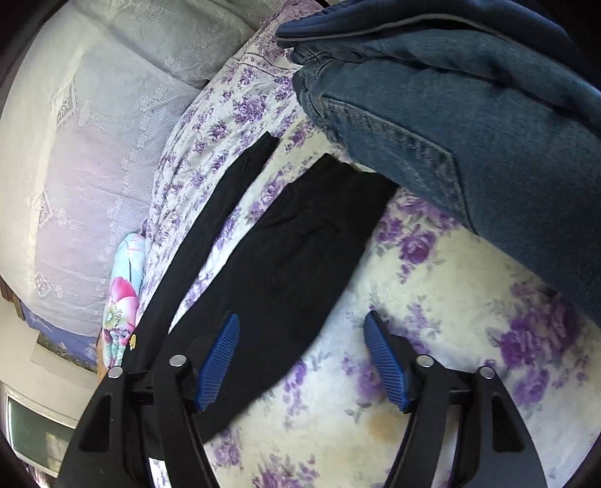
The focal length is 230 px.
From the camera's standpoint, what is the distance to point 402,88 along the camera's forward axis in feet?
0.24

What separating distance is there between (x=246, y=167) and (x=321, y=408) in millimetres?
313

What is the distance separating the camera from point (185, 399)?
55mm

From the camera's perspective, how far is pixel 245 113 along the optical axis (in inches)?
17.90

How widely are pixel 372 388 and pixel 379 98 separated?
0.14m

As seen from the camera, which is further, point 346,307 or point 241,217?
point 241,217

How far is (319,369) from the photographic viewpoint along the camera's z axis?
4.55 inches

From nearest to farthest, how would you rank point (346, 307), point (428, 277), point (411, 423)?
point (411, 423) → point (428, 277) → point (346, 307)

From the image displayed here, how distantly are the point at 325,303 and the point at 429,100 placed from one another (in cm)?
11.5

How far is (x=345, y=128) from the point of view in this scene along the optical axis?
123mm

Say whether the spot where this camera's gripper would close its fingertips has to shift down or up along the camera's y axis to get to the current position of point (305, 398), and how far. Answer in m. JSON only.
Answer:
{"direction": "down", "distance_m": 0.044}

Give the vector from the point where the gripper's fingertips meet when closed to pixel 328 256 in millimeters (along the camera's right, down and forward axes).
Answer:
(15, -36, 9)

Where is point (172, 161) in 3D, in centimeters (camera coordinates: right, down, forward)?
(-38.0, -27.6, 56.3)

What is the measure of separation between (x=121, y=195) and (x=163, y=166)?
244 mm

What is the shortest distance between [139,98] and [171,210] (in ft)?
1.25

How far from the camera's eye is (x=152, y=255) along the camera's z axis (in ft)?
2.20

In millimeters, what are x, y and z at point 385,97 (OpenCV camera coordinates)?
(38, -72, 82)

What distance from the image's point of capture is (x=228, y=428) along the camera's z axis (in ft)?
0.48

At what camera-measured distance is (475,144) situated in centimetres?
5.2

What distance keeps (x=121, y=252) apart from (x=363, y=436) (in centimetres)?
92.9

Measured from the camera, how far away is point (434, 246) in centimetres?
9.8

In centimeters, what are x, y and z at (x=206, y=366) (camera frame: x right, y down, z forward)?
(-3.5, 4.0, 7.1)

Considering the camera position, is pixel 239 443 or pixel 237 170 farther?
pixel 237 170

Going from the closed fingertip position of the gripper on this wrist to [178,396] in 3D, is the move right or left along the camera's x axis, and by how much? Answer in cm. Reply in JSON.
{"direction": "left", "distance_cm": 3.8}

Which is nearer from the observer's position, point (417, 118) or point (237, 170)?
point (417, 118)

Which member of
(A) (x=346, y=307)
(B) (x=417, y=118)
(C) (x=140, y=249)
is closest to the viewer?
(B) (x=417, y=118)

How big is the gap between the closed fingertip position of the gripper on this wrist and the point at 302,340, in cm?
1.4
